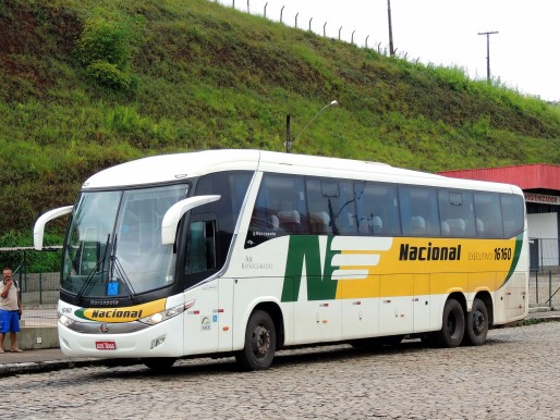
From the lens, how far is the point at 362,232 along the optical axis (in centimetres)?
2071

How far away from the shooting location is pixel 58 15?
7357cm

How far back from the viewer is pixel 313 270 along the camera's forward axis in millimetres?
19343

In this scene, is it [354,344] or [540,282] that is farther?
[540,282]

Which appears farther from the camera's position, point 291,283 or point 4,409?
point 291,283

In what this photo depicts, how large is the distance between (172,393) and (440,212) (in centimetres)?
1018

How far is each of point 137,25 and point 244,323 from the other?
64.7 meters

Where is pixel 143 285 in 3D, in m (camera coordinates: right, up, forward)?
(-2.07, -1.15, 16.58)

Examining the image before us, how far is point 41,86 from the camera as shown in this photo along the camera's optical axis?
65.5 m

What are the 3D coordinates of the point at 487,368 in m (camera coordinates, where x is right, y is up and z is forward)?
(3.36, -2.57, 17.70)

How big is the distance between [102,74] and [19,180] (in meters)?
18.2

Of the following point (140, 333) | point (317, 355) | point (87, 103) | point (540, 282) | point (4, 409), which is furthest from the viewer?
point (87, 103)

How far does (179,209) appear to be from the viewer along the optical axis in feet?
53.4

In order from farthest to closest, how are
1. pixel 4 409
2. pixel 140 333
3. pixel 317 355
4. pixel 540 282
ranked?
pixel 540 282, pixel 317 355, pixel 140 333, pixel 4 409

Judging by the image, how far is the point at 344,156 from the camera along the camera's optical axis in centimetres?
7602

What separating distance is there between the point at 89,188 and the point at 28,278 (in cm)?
2336

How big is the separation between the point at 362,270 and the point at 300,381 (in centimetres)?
510

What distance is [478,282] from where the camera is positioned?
79.3 ft

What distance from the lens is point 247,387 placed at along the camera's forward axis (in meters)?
15.0

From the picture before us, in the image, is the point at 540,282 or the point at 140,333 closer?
the point at 140,333

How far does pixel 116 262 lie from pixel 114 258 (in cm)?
7

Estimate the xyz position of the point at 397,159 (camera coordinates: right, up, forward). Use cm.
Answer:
(849, 367, 7918)

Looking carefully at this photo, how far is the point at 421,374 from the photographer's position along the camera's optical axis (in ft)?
54.9
